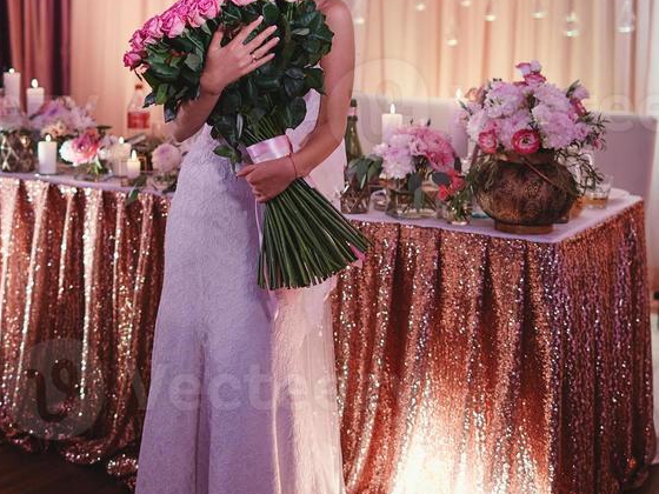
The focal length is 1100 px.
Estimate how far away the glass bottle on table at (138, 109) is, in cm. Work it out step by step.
Endpoints: (137, 80), (137, 131)
Real span: about 20.5 cm
Apparent span = 131 - 80 = 51 px
Distance from the camera = focal length * real span / apparent span = 1100 * 20.5 / 51 = 442.2 cm
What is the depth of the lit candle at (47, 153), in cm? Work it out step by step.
Endpoints: (47, 135), (47, 175)
Real span: about 14.5 cm
Apparent span = 175 - 135 = 40 px
Distance from the camera = focal length * real span / apparent span = 1100 * 14.5 / 40 = 398.8 cm
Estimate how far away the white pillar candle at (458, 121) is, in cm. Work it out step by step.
Endpoints: (456, 91), (463, 158)
Real span: about 21.8 cm
Apparent span = sqrt((463 - 456)^2 + (158 - 91)^2) = 67 px
Distance from the camera = focal length * real span / apparent span = 1100 * 21.8 / 67 = 357.9 cm
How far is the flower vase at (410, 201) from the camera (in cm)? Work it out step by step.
Endpoints: (386, 197), (435, 197)
Real span: about 14.3 cm
Apparent span = 435 - 386 = 49 px
Distance from the camera = focal length * real span / apparent span = 1100 * 14.3 / 49 = 321.0 cm
